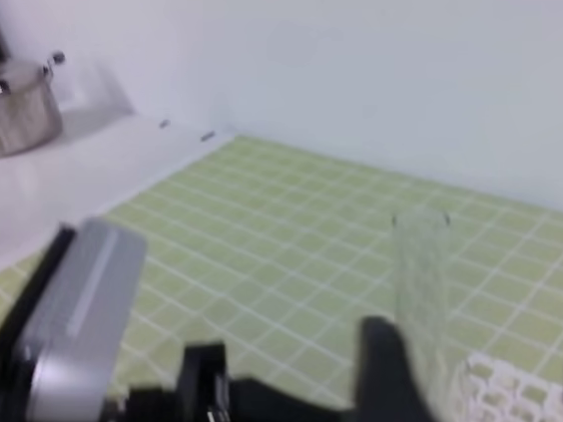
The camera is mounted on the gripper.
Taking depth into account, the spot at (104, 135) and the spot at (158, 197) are 1.3 ft apart.
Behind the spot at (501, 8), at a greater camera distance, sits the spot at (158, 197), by 0.9 ft.
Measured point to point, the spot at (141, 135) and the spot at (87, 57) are 0.9 ft apart.
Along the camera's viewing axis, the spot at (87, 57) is 4.5 ft out.
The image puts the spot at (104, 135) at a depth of 4.2 ft.
